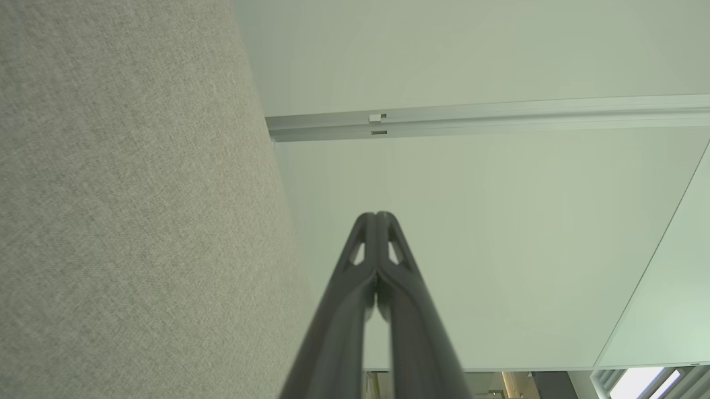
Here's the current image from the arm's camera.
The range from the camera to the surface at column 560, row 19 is 567 mm.
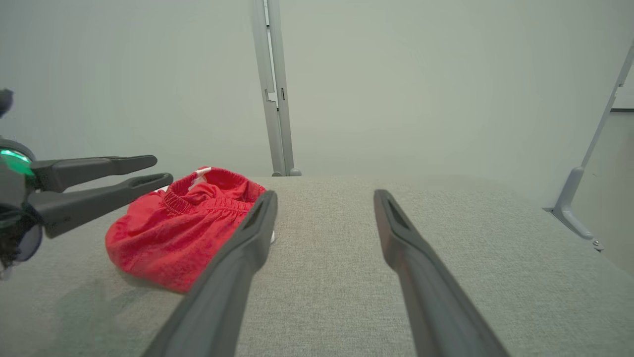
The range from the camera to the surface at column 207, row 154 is 810 mm.
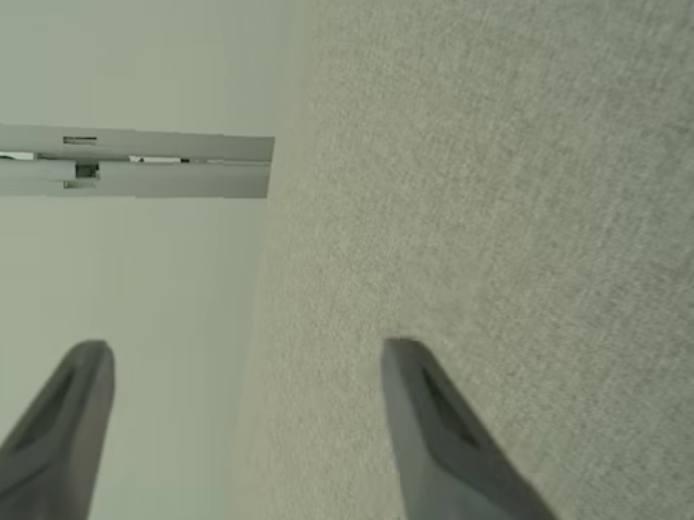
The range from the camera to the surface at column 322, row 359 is 319 mm.
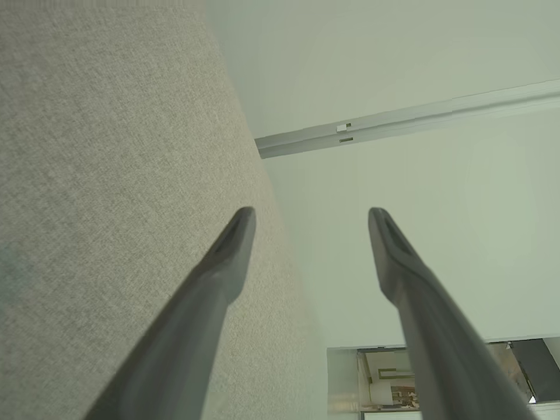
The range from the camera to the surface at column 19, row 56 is 132 mm.
